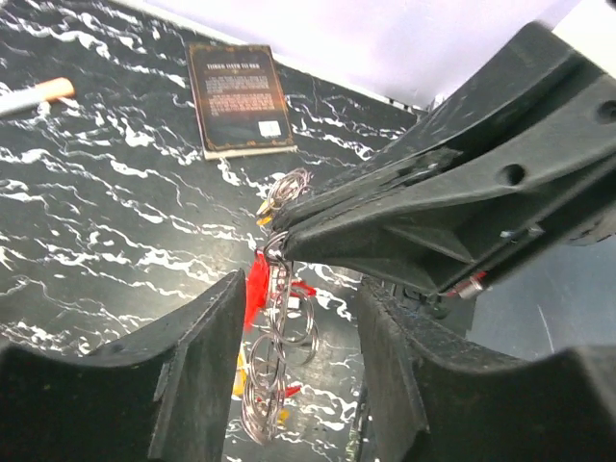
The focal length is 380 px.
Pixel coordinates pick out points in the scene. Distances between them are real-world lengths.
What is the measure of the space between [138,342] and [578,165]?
0.450ft

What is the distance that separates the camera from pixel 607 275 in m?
0.64

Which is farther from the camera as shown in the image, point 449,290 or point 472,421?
point 449,290

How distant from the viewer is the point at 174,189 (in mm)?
538

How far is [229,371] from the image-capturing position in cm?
11.8

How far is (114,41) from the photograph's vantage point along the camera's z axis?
23.78 inches

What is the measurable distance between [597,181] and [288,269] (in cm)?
12.2

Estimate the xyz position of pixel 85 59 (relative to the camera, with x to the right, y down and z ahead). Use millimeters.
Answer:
(-337, -272, 582)

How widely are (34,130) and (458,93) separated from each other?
588 millimetres

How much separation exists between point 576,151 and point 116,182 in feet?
1.75

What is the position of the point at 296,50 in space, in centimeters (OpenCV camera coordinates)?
(-0.7, -32.7, 67.2)

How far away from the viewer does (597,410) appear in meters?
0.03

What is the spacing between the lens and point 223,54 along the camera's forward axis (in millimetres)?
624

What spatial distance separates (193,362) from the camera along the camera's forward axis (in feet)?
0.26

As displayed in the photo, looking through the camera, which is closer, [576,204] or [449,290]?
[576,204]

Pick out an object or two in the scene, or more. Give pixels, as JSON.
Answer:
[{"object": "keyring", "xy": [284, 332]}, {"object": "red-headed key", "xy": [256, 284]}]

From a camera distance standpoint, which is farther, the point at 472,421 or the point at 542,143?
the point at 542,143

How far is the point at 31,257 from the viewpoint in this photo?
46.9cm
